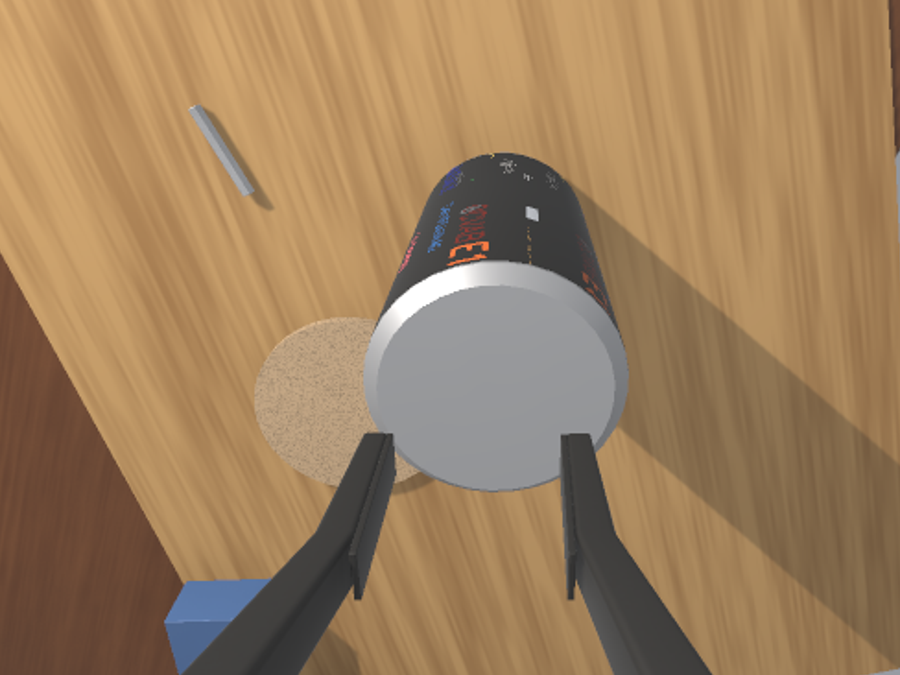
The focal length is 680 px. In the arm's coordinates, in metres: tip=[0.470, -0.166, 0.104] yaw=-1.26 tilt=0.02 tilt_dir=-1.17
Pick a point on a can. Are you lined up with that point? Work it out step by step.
Can: pixel (497, 331)
Spot straight below the gripper: (484, 366)
Offset right in the image ≈ 0.003 m
Offset up in the image ≈ 0.010 m
Image right, in the arm's axes = (cos(yaw), sin(yaw)) = (cos(-1.26), sin(-1.26)) = (0.306, -0.952)
Image up, in the arm's axes = (-sin(yaw), cos(yaw)) = (0.952, 0.306)
Move = offset right · image right + offset up · image up = 0.003 · (0.306, -0.952) + 0.010 · (0.952, 0.306) = (0.010, 0.000) m
New position = tip + move = (0.470, -0.166) + (0.010, 0.000) = (0.480, -0.166) m
Length of the move = √(0.010² + 0.000²) = 0.010 m
Lined up (within 0.02 m)? 0.010 < 0.02, so yes
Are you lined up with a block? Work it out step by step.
Block: pixel (205, 615)
Spot straight below the gripper: (484, 366)
Offset right in the image ≈ -0.139 m
Offset up in the image ≈ -0.194 m
Image right, in the arm's axes = (cos(yaw), sin(yaw)) = (cos(-1.26), sin(-1.26)) = (0.306, -0.952)
Image up, in the arm's axes = (-sin(yaw), cos(yaw)) = (0.952, 0.306)
Move = offset right · image right + offset up · image up = -0.139 · (0.306, -0.952) + (-0.194) · (0.952, 0.306) = (-0.227, 0.073) m
New position = tip + move = (0.470, -0.166) + (-0.227, 0.073) = (0.243, -0.093) m
Length of the move = √((-0.227)² + 0.073²) = 0.238 m
Lined up (within 0.02 m)? 0.238 ≥ 0.02, so no
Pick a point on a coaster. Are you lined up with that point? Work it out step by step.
Coaster: pixel (319, 399)
Spot straight below the gripper: (484, 366)
Offset right in the image ≈ -0.079 m
Offset up in the image ≈ -0.087 m
Image right, in the arm's axes = (cos(yaw), sin(yaw)) = (cos(-1.26), sin(-1.26)) = (0.306, -0.952)
Image up, in the arm's axes = (-sin(yaw), cos(yaw)) = (0.952, 0.306)
Move = offset right · image right + offset up · image up = -0.079 · (0.306, -0.952) + (-0.087) · (0.952, 0.306) = (-0.107, 0.049) m
New position = tip + move = (0.470, -0.166) + (-0.107, 0.049) = (0.363, -0.117) m
Length of the move = √((-0.107)² + 0.049²) = 0.118 m
Lined up (within 0.02 m)? 0.118 ≥ 0.02, so no
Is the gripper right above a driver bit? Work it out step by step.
Driver bit: pixel (220, 150)
Spot straight below the gripper: (484, 366)
Offset right in the image ≈ -0.105 m
Offset up in the image ≈ 0.025 m
Image right, in the arm's axes = (cos(yaw), sin(yaw)) = (cos(-1.26), sin(-1.26)) = (0.306, -0.952)
Image up, in the arm's axes = (-sin(yaw), cos(yaw)) = (0.952, 0.306)
Move = offset right · image right + offset up · image up = -0.105 · (0.306, -0.952) + 0.025 · (0.952, 0.306) = (-0.008, 0.108) m
New position = tip + move = (0.470, -0.166) + (-0.008, 0.108) = (0.462, -0.058) m
Length of the move = √((-0.008)² + 0.108²) = 0.108 m
Lined up (within 0.02 m)? 0.108 ≥ 0.02, so no
